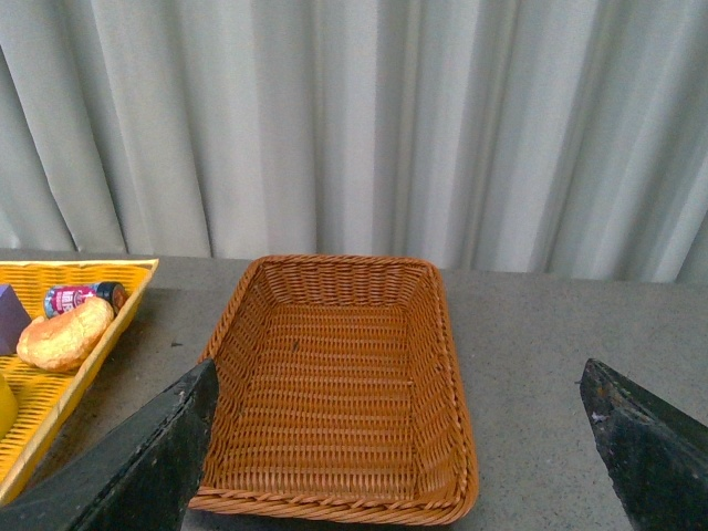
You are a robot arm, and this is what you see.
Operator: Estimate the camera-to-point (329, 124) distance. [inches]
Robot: 24.5 inches
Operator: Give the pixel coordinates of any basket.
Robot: (333, 387)
